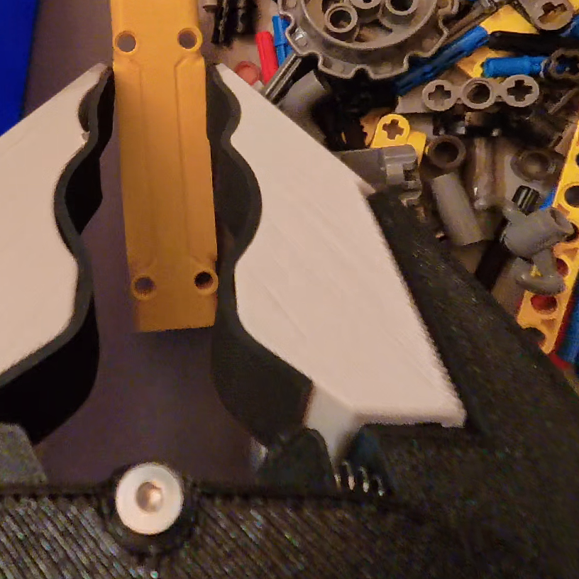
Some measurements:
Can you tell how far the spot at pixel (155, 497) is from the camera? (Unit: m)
approx. 0.059m
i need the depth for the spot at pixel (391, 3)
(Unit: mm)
approx. 130mm
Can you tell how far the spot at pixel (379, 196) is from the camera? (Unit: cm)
approx. 9.9cm
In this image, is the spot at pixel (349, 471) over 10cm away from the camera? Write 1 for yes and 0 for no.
0
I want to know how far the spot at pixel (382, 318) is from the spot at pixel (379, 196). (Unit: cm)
approx. 2.6cm
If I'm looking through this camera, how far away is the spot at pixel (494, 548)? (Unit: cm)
approx. 6.5cm
